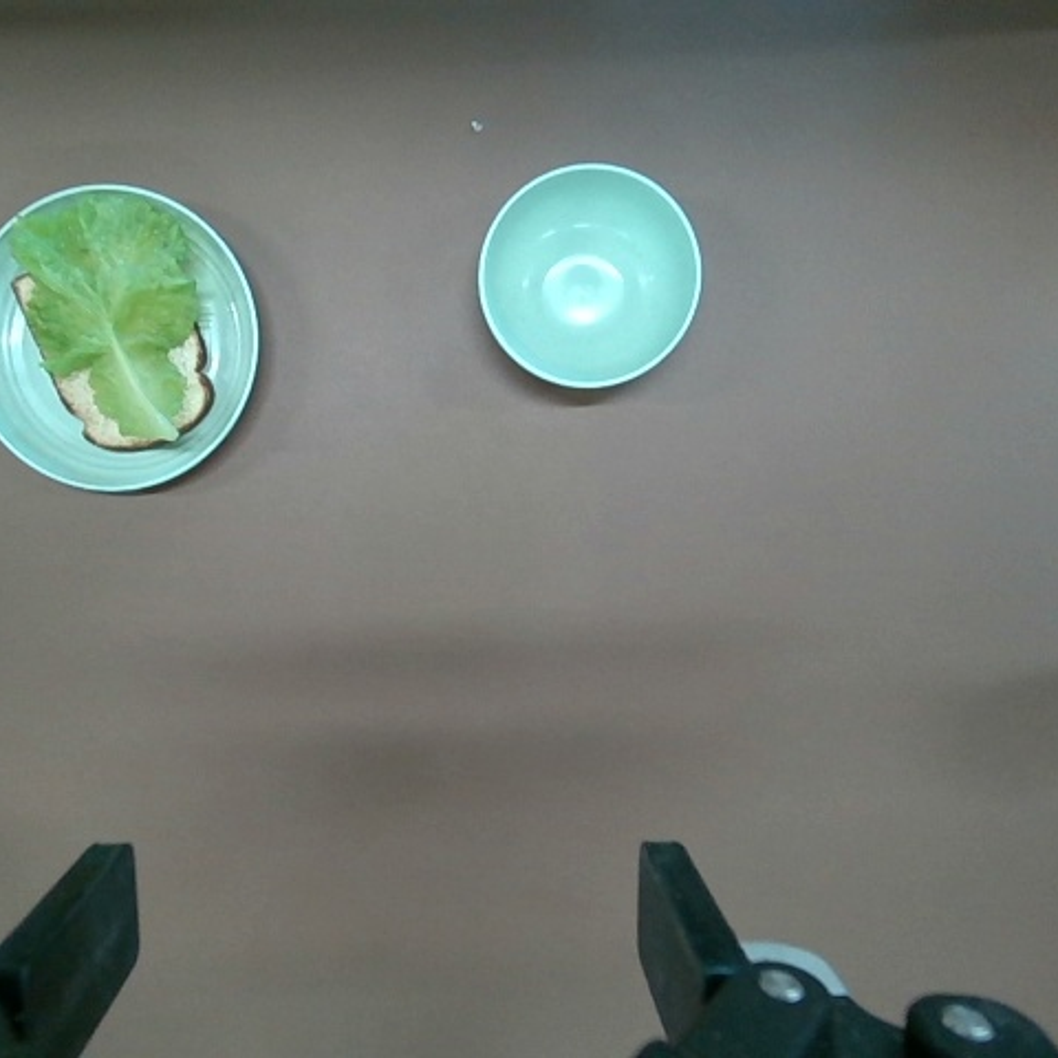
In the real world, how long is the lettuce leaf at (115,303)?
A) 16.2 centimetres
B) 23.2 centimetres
A)

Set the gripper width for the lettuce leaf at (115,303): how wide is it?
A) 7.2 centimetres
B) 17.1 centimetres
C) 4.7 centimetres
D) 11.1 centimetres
D)

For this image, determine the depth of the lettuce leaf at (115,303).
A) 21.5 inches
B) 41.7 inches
A)

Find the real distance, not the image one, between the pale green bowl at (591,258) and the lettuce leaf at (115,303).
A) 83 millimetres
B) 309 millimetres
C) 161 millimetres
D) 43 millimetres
B)

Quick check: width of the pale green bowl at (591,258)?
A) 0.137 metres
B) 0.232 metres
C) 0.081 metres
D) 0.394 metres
A)

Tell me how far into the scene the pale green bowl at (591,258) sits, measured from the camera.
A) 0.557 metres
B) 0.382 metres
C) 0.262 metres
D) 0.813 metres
A)

